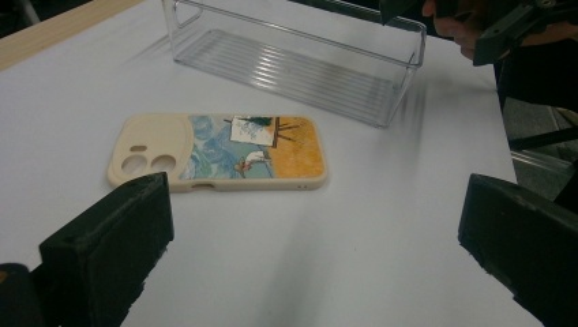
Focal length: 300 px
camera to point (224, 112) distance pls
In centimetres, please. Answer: About 29.3 cm
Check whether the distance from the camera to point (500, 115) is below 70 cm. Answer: Yep
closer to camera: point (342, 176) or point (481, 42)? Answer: Point (481, 42)
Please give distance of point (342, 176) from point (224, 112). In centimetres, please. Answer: About 13.2 cm
